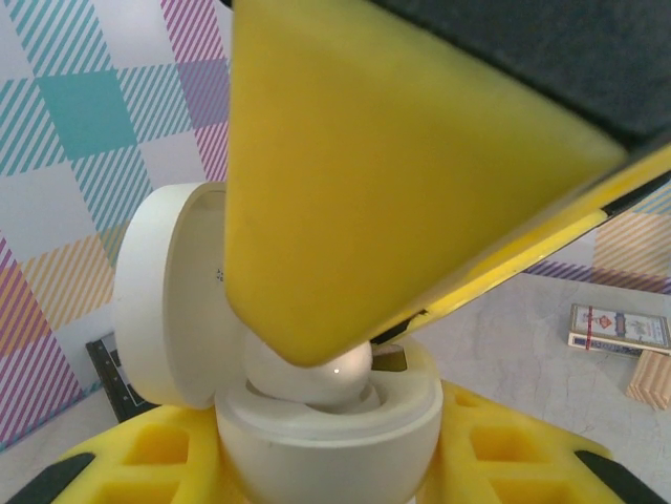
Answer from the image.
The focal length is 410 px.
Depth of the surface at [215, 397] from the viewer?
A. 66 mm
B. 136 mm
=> A
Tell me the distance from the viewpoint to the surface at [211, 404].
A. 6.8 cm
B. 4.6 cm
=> A
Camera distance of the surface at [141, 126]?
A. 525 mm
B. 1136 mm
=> A
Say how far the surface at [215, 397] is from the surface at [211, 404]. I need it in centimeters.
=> 0.3 cm
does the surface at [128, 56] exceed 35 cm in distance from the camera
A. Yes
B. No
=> A
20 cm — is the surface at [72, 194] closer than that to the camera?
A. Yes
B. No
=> B
